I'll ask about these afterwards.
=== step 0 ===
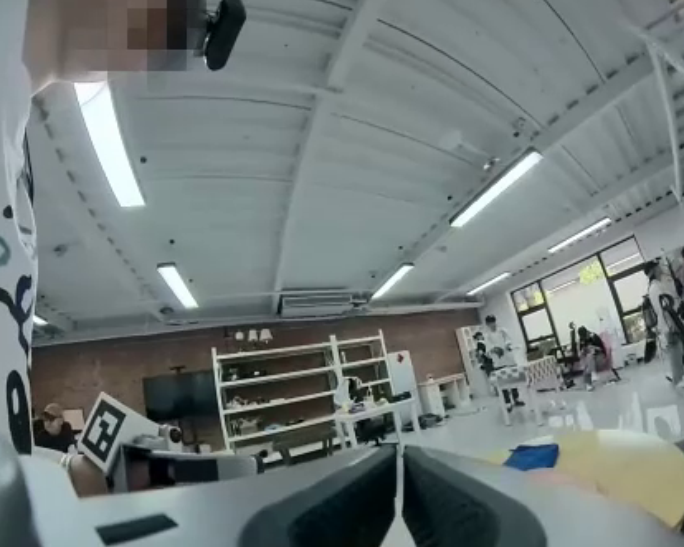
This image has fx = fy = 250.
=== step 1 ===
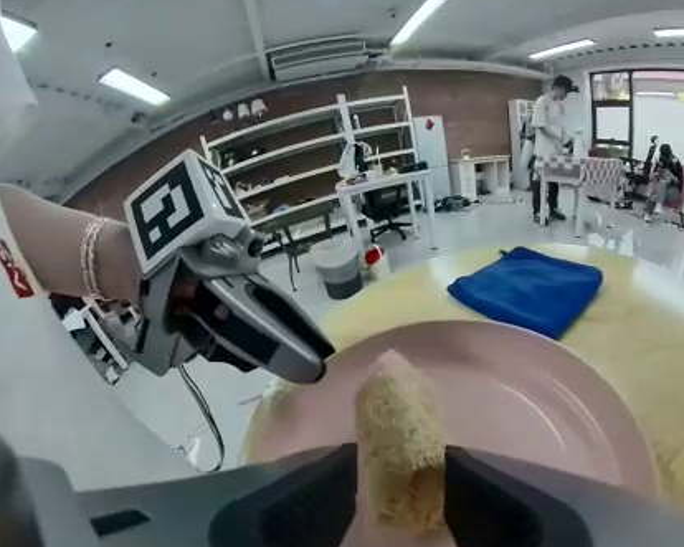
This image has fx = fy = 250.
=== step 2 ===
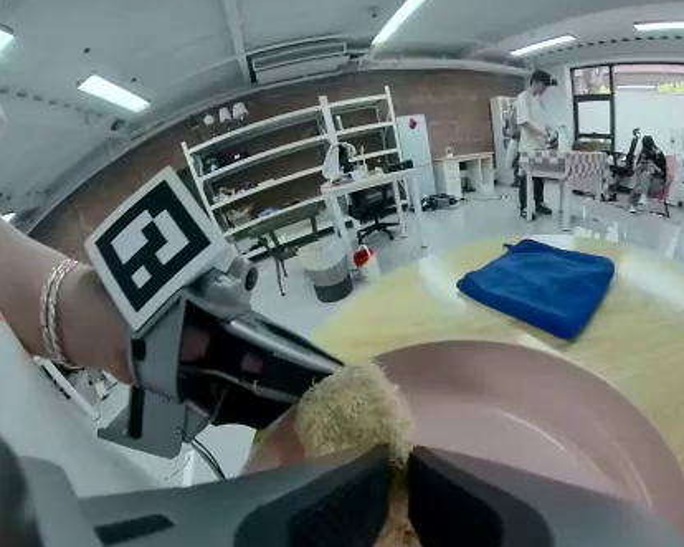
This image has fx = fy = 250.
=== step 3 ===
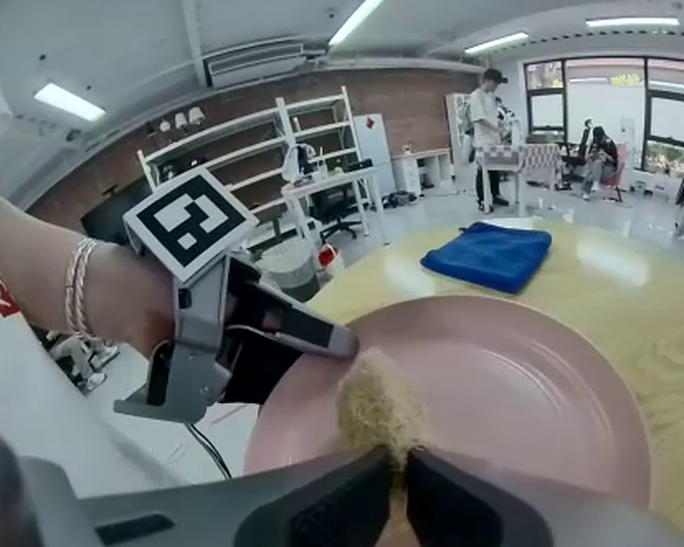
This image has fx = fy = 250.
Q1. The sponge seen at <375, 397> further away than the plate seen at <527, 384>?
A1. no

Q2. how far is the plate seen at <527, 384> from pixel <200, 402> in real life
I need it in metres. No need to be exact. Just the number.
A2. 0.2

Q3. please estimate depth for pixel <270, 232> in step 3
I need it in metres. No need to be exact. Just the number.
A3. 3.7

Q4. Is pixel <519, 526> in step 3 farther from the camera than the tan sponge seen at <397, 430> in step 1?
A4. no

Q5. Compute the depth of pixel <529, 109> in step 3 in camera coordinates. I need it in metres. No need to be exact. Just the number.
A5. 3.7

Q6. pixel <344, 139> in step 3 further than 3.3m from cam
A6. yes

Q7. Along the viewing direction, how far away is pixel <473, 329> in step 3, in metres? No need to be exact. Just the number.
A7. 0.2

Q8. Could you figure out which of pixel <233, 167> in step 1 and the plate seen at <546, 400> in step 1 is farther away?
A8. pixel <233, 167> in step 1

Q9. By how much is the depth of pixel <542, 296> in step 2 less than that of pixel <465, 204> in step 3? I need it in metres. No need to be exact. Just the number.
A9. 3.2

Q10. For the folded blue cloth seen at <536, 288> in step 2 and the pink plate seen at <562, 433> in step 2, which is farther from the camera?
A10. folded blue cloth

